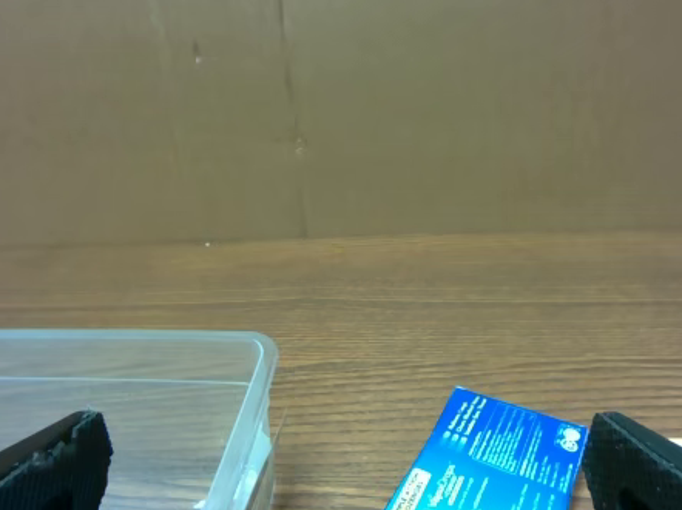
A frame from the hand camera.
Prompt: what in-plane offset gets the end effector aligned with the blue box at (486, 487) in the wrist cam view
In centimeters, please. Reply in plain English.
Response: To line the gripper up with the blue box, it should move 7.6 centimetres right and 14.6 centimetres down.

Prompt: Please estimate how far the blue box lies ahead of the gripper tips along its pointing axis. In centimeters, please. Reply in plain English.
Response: Depth-wise, along the approach, the blue box lies in front of the fingers by 11.5 centimetres.

